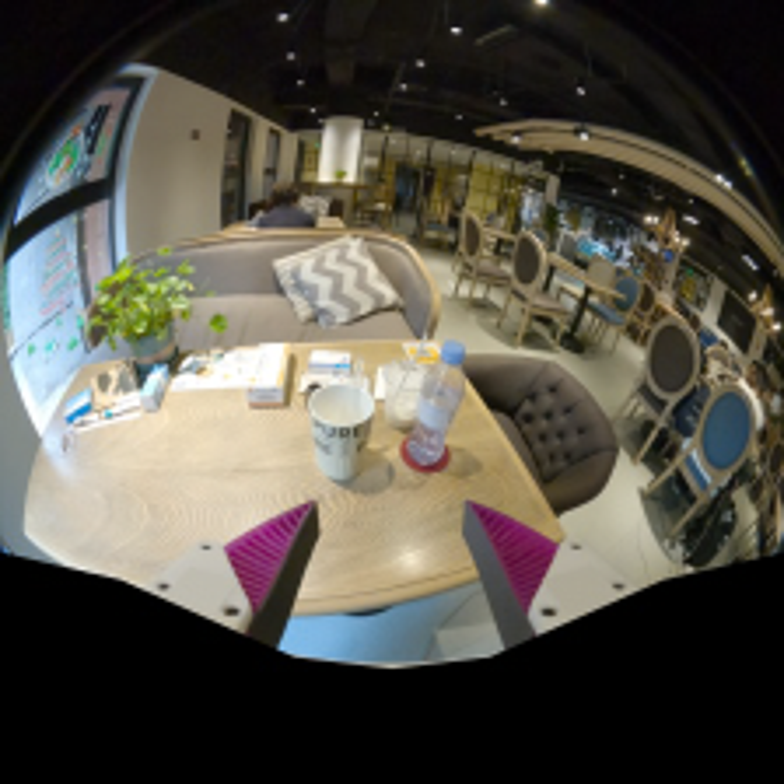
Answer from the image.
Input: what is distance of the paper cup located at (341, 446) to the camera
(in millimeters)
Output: 406 mm.
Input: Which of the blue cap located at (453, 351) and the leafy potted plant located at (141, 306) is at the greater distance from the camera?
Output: The leafy potted plant lies farther out.
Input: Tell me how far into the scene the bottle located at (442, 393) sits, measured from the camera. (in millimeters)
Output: Roughly 417 mm.
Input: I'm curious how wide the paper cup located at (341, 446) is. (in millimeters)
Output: Roughly 76 mm.
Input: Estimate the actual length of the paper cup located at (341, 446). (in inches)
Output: 5.4 in end to end.
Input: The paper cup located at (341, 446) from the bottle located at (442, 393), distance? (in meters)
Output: 0.156 m or so.
